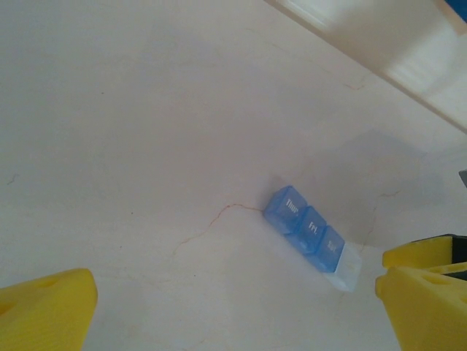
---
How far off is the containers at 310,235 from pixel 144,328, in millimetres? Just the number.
156

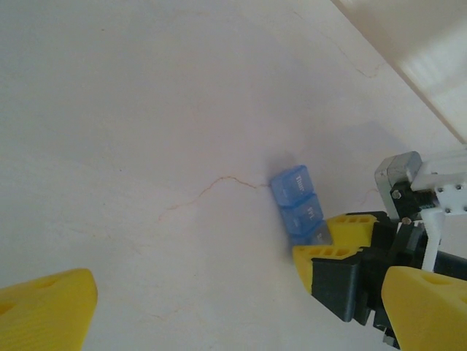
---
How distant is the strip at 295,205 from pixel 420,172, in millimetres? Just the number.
100

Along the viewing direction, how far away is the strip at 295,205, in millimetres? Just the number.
259

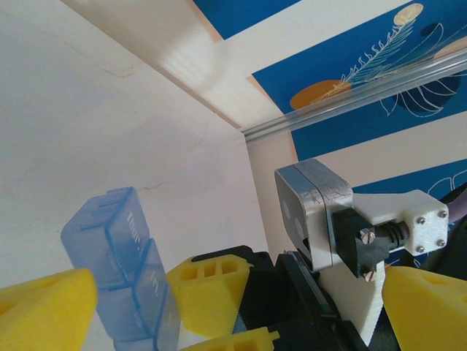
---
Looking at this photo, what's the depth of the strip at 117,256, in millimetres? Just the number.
103

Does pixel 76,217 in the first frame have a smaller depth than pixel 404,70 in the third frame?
yes

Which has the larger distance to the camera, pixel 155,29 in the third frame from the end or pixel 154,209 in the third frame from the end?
pixel 155,29 in the third frame from the end

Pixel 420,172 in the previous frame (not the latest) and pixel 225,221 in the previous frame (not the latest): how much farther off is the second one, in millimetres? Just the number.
38

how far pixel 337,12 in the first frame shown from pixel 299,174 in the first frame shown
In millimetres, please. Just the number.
275

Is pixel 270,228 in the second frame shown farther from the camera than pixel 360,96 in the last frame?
no

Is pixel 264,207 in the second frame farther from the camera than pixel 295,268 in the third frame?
yes

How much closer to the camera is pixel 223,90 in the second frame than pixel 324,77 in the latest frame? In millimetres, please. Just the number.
435

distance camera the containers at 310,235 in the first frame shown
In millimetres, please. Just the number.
262

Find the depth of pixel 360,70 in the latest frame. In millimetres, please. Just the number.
693

